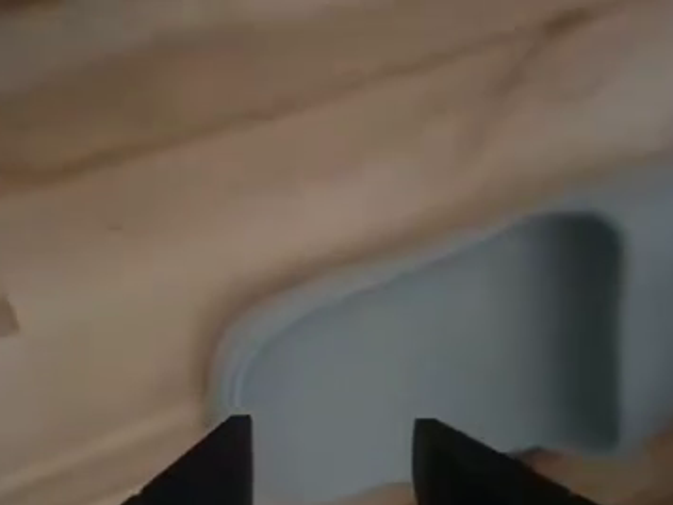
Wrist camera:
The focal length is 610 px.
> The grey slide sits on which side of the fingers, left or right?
right
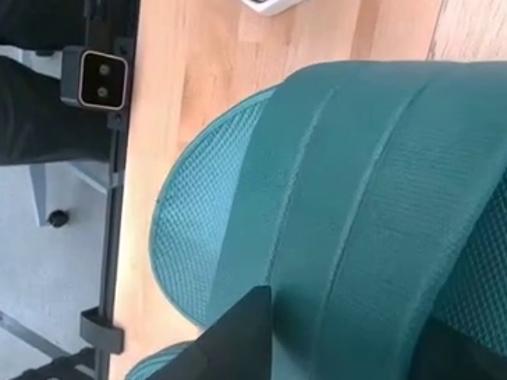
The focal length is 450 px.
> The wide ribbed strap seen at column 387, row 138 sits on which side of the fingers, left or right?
right
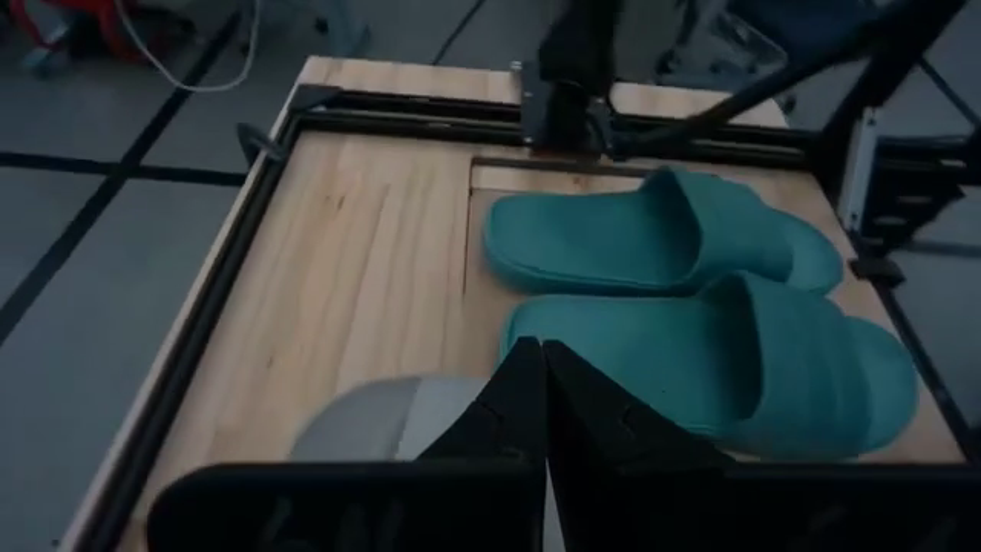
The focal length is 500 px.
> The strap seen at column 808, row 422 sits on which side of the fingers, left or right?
right
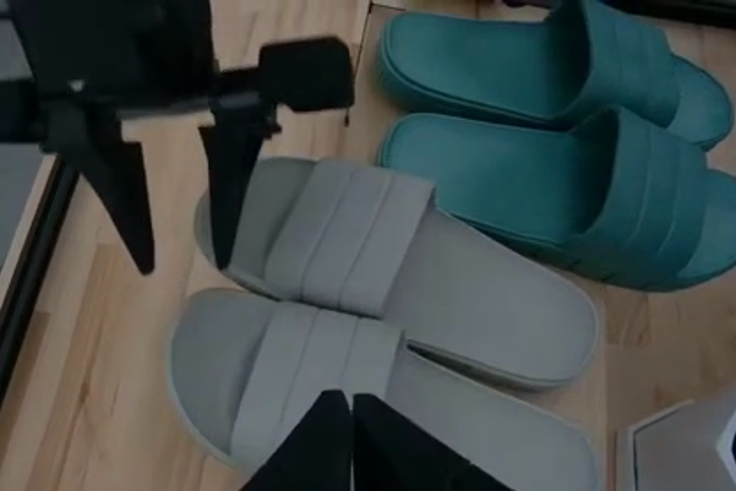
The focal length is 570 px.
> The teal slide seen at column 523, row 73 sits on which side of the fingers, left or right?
right
